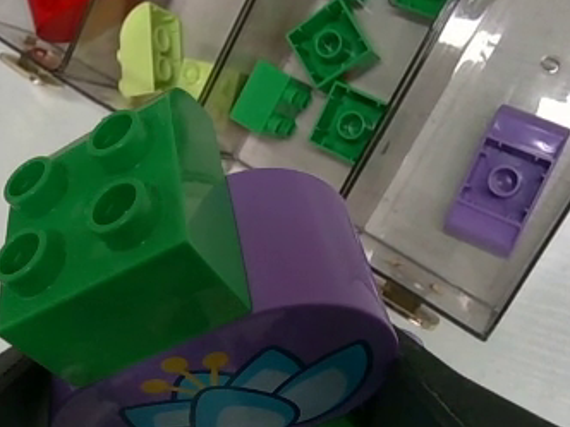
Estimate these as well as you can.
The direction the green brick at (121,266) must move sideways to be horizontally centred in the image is right.
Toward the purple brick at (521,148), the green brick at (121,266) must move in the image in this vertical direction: up.
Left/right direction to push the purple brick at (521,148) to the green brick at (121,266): left.
